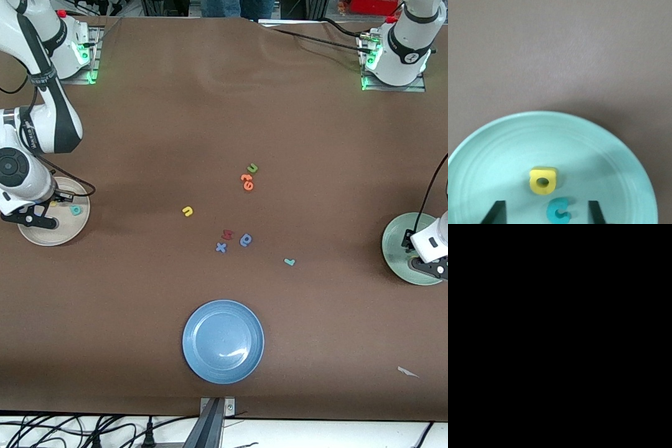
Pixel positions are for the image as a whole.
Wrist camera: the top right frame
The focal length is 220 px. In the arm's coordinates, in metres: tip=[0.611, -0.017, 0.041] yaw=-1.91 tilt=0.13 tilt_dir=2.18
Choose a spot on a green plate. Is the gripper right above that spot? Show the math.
Green plate: at (490, 142)
Where the gripper would land: (552, 187)
Gap right in the picture ~ -0.053 m
Gap up in the picture ~ 0.043 m
Picture right, in the arm's axes = (cos(yaw), sin(yaw)) = (cos(-1.91), sin(-1.91)) = (-0.333, -0.943)
Picture up, in the arm's axes = (-sin(yaw), cos(yaw)) = (0.943, -0.333)
Move = gap right * picture right + gap up * picture up = -0.053 * (-0.333, -0.943) + 0.043 * (0.943, -0.333) = (0.058, 0.036) m
Goal = tip + move = (0.611, -0.017) + (0.058, 0.036) = (0.669, 0.019) m
Length of the move = sqrt(0.058**2 + 0.036**2) = 0.068 m
Lined up (within 0.02 m)? 0.068 >= 0.02, so no
